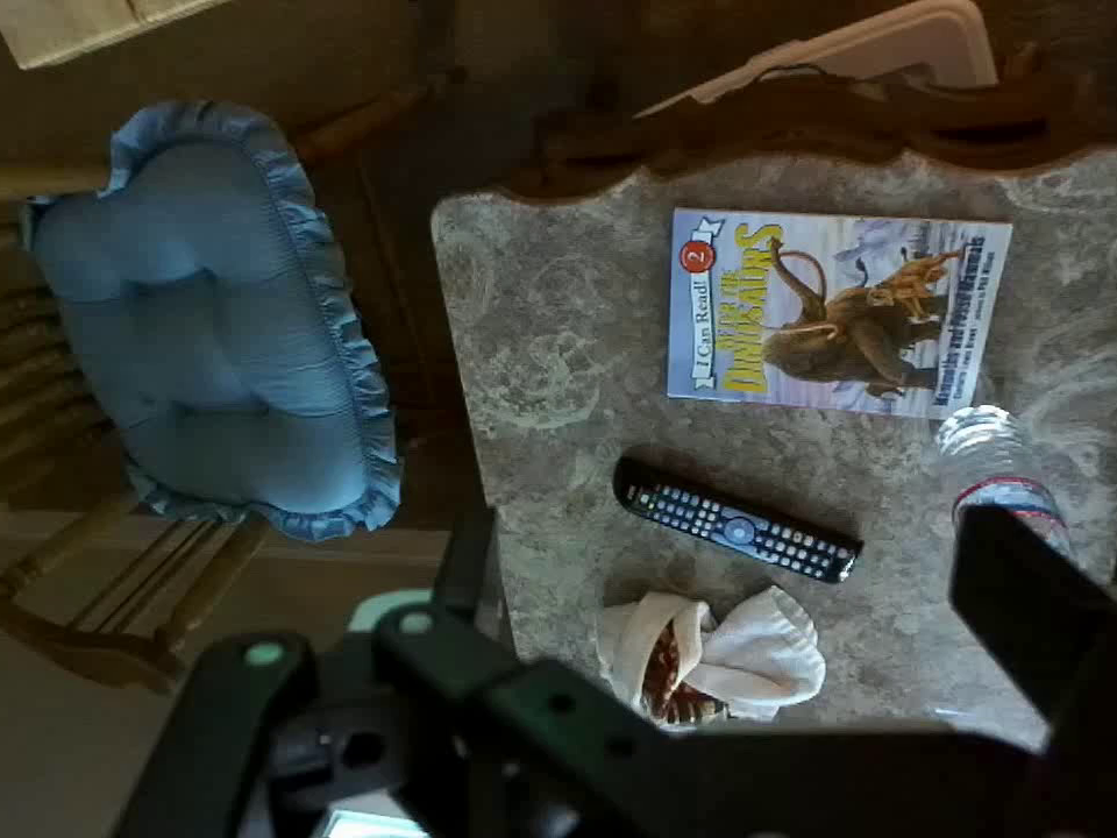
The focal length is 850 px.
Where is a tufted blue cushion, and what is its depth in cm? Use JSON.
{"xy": [196, 348], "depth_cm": 93.8}
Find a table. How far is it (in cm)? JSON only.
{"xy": [554, 313], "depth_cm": 68.0}
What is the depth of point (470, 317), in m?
0.701
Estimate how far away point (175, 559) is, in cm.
99.4
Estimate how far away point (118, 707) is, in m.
1.391
